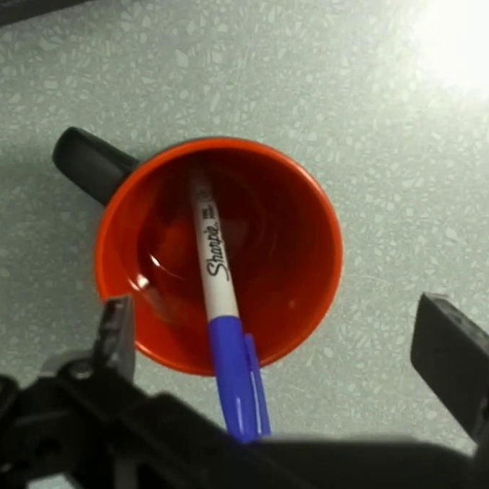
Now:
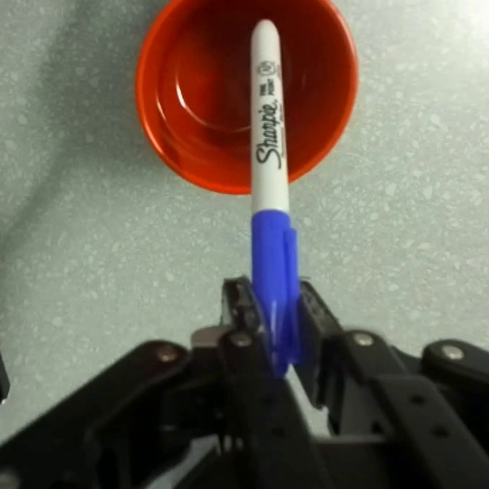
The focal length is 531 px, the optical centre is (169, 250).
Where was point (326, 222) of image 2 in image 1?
[349, 351]
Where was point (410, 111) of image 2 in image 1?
[423, 227]
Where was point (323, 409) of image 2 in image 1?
on the gripper
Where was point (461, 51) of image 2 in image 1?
[467, 163]
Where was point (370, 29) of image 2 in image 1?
[371, 149]
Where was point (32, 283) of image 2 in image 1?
hidden
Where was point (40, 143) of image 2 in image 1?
[25, 296]
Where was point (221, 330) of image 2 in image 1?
on the gripper
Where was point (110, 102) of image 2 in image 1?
hidden
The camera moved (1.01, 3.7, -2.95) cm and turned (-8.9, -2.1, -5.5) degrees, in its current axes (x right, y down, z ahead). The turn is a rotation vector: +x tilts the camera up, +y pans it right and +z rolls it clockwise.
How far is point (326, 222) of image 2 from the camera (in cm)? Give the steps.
In image 1: (349, 351)
Lens distortion: small
Without the rotation = (349, 351) rotated by (8.9, 2.1, 5.5) degrees = (361, 286)
Disparity in y = 286 - 222 = 64 px
Pixels from centre = 286 - 250 = 36 px
Depth = (focal length * move down - pixels from centre * move ahead) / disparity = (531 * 3.7 - 36 * (-2.95)) / 64 = (1964.7 - (-106.2)) / 64 = 2070.9 / 64 = 32.4 cm
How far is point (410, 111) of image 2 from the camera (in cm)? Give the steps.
In image 1: (423, 227)
Lens distortion: small
Without the rotation = (423, 227) rotated by (8.9, 2.1, 5.5) degrees = (457, 169)
Disparity in y = 169 - 111 = 58 px
Pixels from centre = 169 - 250 = -81 px
Depth = (focal length * move down - pixels from centre * move ahead) / disparity = (531 * 3.7 - (-81) * (-2.95)) / 58 = (1964.7 - 238.95) / 58 = 1725.75 / 58 = 29.8 cm
